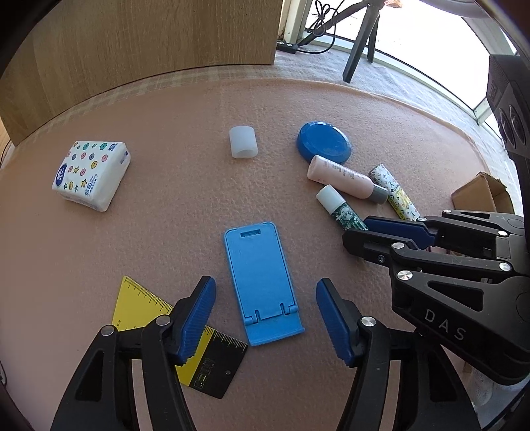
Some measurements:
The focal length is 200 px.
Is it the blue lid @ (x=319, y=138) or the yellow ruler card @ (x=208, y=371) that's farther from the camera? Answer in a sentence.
Of the blue lid @ (x=319, y=138) and the yellow ruler card @ (x=208, y=371), the more distant from the viewpoint is the blue lid.
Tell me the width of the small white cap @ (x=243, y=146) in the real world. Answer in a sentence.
Measured across, the small white cap @ (x=243, y=146) comes to 2.1 cm.
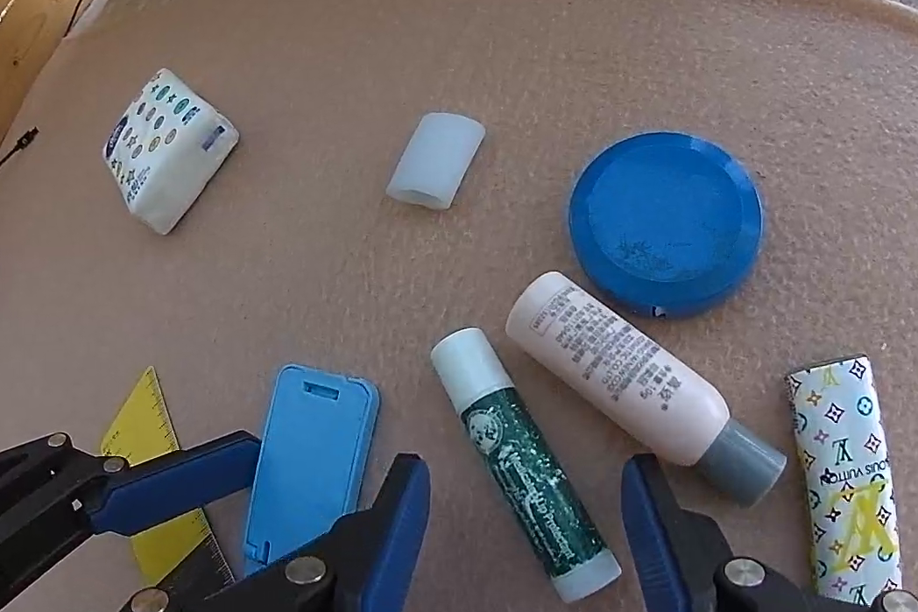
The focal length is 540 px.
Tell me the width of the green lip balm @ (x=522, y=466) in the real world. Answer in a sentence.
Measured across, the green lip balm @ (x=522, y=466) comes to 1.4 cm.
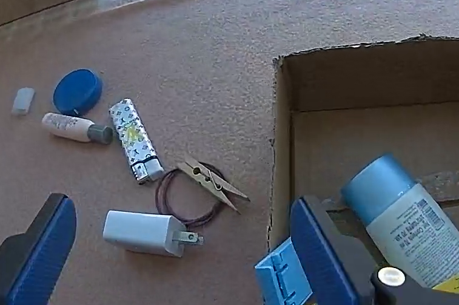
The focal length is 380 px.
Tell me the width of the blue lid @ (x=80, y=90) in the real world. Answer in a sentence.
Measured across, the blue lid @ (x=80, y=90) comes to 5.2 cm.
